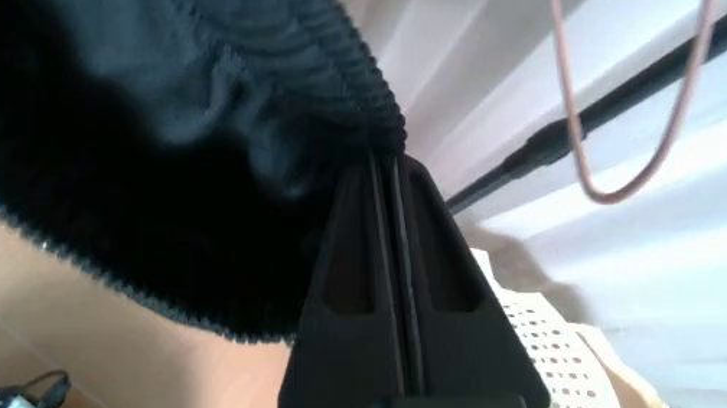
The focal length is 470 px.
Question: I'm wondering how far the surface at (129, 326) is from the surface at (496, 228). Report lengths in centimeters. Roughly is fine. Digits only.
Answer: 86

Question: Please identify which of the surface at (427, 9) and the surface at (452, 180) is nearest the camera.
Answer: surface at (427, 9)

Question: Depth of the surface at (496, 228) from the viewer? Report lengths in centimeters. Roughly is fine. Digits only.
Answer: 112

